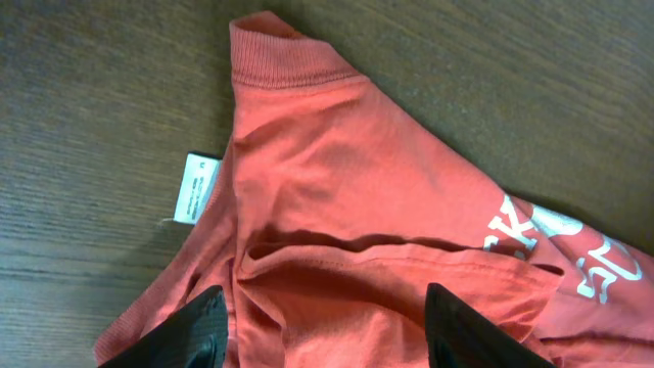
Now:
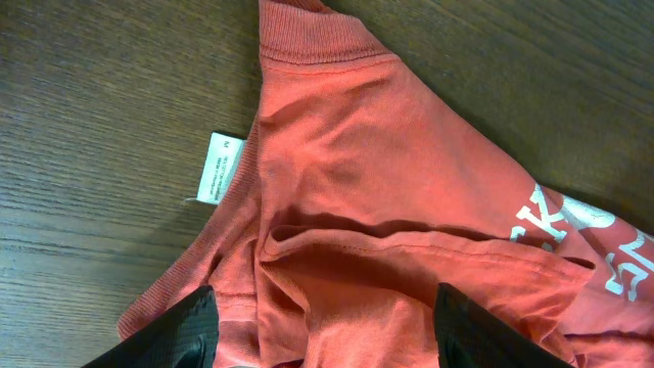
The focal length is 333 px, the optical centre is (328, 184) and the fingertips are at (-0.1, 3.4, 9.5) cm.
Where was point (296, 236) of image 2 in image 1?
[273, 253]
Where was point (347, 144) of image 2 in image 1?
[321, 163]
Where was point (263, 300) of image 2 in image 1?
[242, 317]
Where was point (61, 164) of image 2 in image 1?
[34, 188]
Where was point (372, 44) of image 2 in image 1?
[341, 67]
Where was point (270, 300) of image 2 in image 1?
[249, 317]
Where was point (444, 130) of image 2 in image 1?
[414, 146]
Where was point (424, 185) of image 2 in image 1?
[397, 200]
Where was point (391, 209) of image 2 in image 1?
[366, 223]
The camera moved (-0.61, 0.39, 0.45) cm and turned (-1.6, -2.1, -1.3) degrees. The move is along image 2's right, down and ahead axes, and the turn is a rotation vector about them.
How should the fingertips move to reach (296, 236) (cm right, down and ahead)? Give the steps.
Match in image 1: (273, 253)
Lens distortion: small
With the camera's turn undone = (273, 253) rotated by (1.6, 2.1, 1.3) degrees = (284, 242)
Parallax in x = 284 − 296 = -12 px
Pixels from centre = 284 − 328 = -44 px
Depth = (focal length × move right − pixels from centre × move ahead) / parallax = (333 × (-0.61) − (-44) × 0.45) / (-12) = (-203.13 − (-19.8)) / (-12) = -183.33 / (-12) = 15.3 cm
Right of the camera = (x − centre x) × depth / focal length = (296 − 328) × 15.3 / 333 = -1.5 cm
Down from the camera = (y − centre y) × depth / focal length = (236 − 184) × 15.3 / 333 = 2.4 cm
From the fingertips = (right, down, depth) − fingertips = (-1.5, 2.4, 15.3) − (-0.1, 3.4, 9.5) = (-1.4, -1.0, 5.8) cm
Between the fingers? no
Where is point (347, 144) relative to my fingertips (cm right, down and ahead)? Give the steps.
Match in image 1: (321, 163)
Lens distortion: small
With the camera's turn undone = (321, 163) rotated by (1.6, 2.1, 1.3) degrees = (334, 154)
Parallax in x = 334 − 347 = -13 px
Pixels from centre = 334 − 328 = 6 px
Depth = (focal length × move right − pixels from centre × move ahead) / parallax = (333 × (-0.61) − 6 × 0.45) / (-13) = (-203.13 − 2.7) / (-13) = -205.83 / (-13) = 15.8 cm
Right of the camera = (x − centre x) × depth / focal length = (347 − 328) × 15.8 / 333 = 0.9 cm
Down from the camera = (y − centre y) × depth / focal length = (144 − 184) × 15.8 / 333 = -1.9 cm
From the fingertips = (right, down, depth) − fingertips = (0.9, -1.9, 15.8) − (-0.1, 3.4, 9.5) = (1.0, -5.3, 6.3) cm
Between the fingers? no
